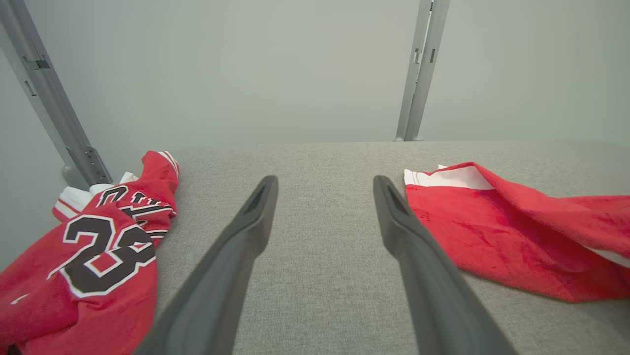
Query: The spot at pixel (218, 170) or the spot at pixel (174, 41): which one is nearer the camera? Tell me briefly.
Result: I'd say the spot at pixel (218, 170).
Query: How far back from the lens is the posts located at (423, 69)? Tell me briefly.
Result: Depth: 66.8 cm.
Query: The spot at pixel (327, 177): less than 50 cm from camera?
Result: yes
Query: camera to the spot at pixel (505, 192) distance pls
Tell me briefly.
Result: I'd say 24.7 cm.
Query: what is distance of the spot at pixel (137, 56) to the camera
Tell me briefly.
Result: I'd estimate 61.0 cm.
Query: How distant is the spot at pixel (327, 177) from the posts located at (423, 69)? Tell me briefly.
Result: The distance is about 52.5 cm.
Query: Kindly provide the distance between the spot at pixel (218, 170) and the spot at pixel (565, 184). Tell me briefly.
Result: ~50.3 cm
